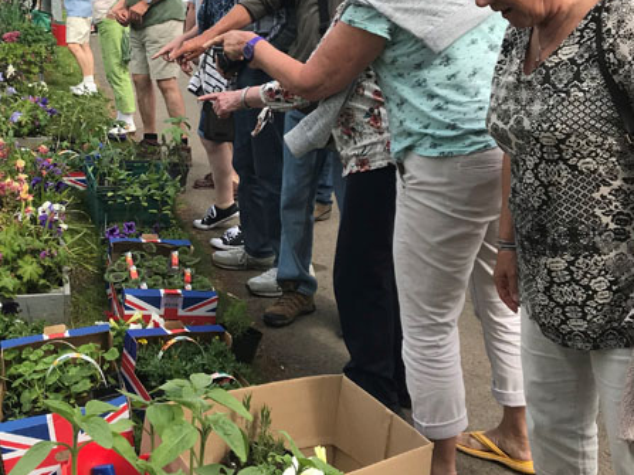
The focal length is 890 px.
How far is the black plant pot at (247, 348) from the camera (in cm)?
357.6
